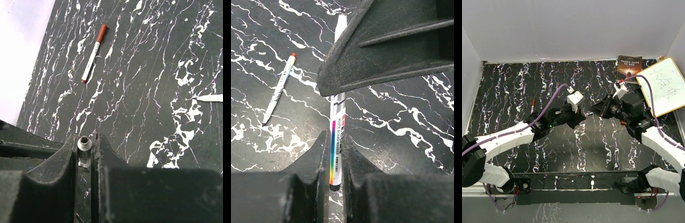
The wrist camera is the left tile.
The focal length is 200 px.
claw tip to the reddish-brown cap @ (101, 31) distance ... 37.2 centimetres
